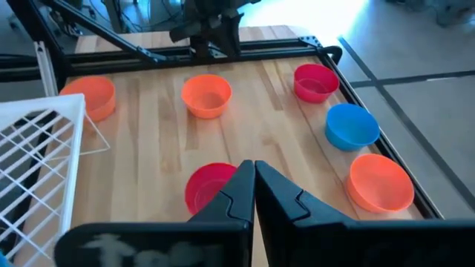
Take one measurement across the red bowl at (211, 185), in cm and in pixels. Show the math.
Actual size ≈ 10.0 cm
Opposite edges: (186, 204), (223, 162)
Apparent size = √((223 − 186)² + (204 − 162)²) = 56 px
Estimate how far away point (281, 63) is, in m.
0.732
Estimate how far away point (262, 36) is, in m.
0.789
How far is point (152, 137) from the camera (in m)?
0.541
